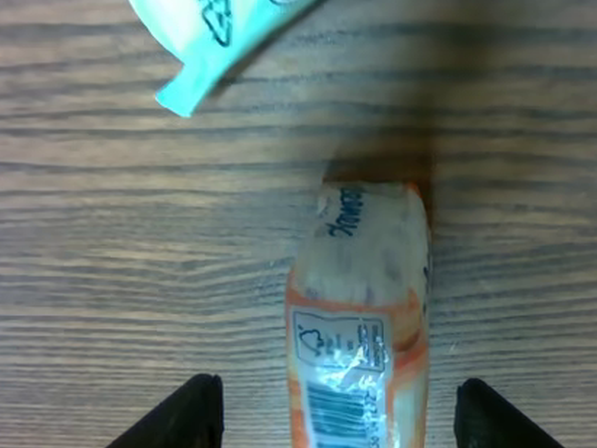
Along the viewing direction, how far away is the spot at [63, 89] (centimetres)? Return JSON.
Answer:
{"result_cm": 12.8}
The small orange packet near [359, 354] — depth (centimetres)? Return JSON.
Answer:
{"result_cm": 8.1}
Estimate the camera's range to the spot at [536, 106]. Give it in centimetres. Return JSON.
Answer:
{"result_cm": 10.6}
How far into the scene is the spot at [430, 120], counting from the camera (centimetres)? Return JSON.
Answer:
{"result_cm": 11.2}
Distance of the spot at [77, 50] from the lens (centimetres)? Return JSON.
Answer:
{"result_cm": 12.2}
